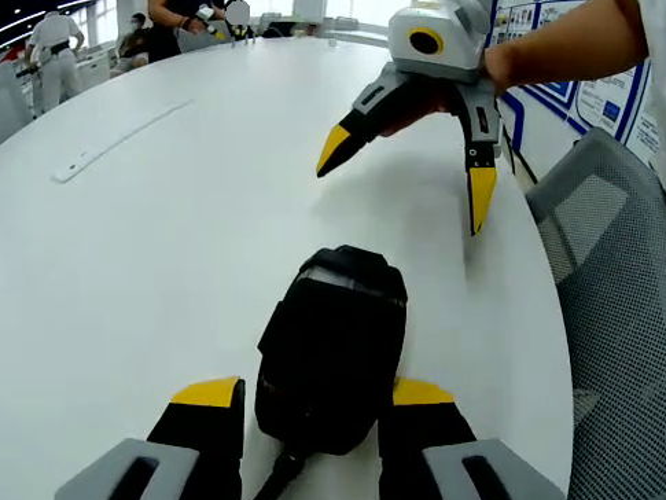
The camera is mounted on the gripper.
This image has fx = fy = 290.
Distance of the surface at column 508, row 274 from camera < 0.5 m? Yep.
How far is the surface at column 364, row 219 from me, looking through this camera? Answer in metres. 0.256 m.
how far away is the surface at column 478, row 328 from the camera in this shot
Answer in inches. 7.3 in.
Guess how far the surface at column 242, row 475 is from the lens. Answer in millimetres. 108 mm.
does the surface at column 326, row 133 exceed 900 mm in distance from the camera Nope.
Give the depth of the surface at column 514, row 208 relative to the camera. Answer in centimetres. 31.1 cm.
